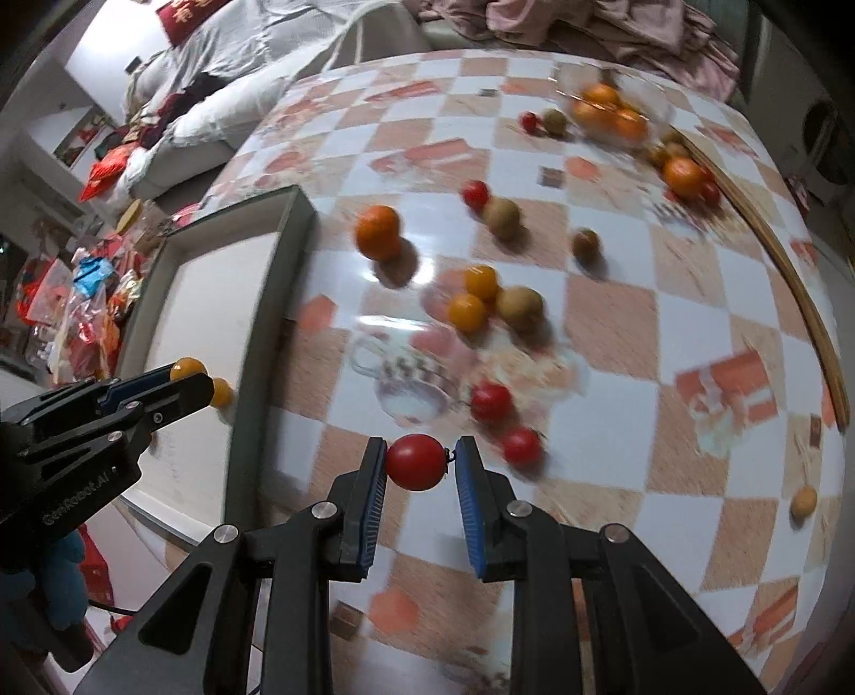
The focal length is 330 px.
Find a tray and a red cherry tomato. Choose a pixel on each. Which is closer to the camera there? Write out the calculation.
Tray: at (220, 278), depth ≈ 27.0 cm
Red cherry tomato: at (417, 459), depth ≈ 11.2 cm
Compare the depths: 11.2 < 27.0
Closer to the camera: red cherry tomato
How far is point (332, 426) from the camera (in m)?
0.200
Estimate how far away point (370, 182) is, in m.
0.263
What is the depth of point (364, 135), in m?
0.295
